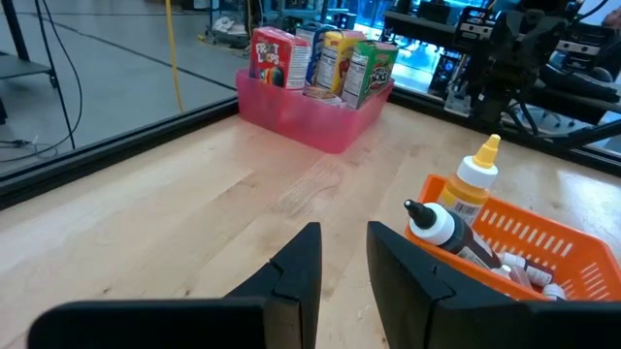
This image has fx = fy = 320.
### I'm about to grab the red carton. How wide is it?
83 millimetres

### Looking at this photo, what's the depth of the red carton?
406 millimetres

